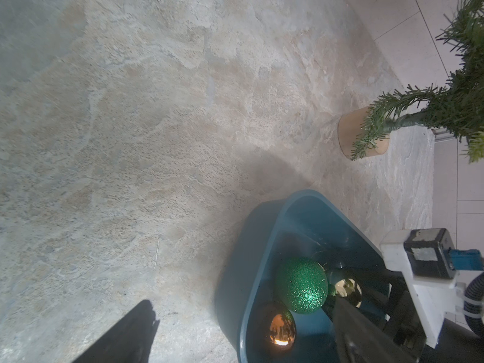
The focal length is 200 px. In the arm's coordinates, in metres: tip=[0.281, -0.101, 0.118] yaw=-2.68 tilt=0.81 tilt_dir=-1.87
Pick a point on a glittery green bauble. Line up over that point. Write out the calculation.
Glittery green bauble: at (300, 277)
Spot straight below the gripper: (175, 259)
Gap right in the picture ≈ 0.115 m
Gap up in the picture ≈ -0.025 m
Picture right, in the arm's axes = (cos(yaw), sin(yaw)) = (cos(-2.68), sin(-2.68)) = (-0.895, -0.445)
Picture up, in the arm's axes = (-sin(yaw), cos(yaw)) = (0.445, -0.895)
Move = gap right × picture right + gap up × picture up = 0.115 × (-0.895, -0.445) + (-0.025) × (0.445, -0.895) = (-0.114, -0.029) m
Target = tip + move = (0.281, -0.101) + (-0.114, -0.029) = (0.167, -0.130) m
Distance to move = √((-0.114)² + (-0.029)²) = 0.118 m
Already lined up (within 0.02 m)? 0.118 ≥ 0.02, so no
